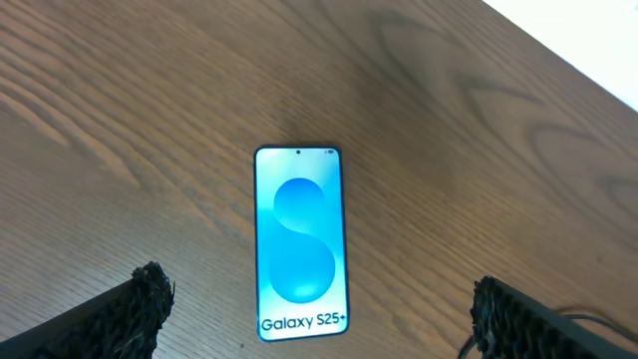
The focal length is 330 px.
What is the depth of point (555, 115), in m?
0.35
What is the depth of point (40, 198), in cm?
23.9
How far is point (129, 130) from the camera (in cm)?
25.8
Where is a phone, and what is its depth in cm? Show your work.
Position in the image: (300, 217)
Opposite edges: (299, 147), (303, 337)
Span in pixels = √((303 − 299)² + (337 − 147)²) = 190 px
Actual span ≈ 15.5 cm
Distance from the camera = focal length × actual span / span in pixels = 330 × 15.5 / 190 = 26.9 cm
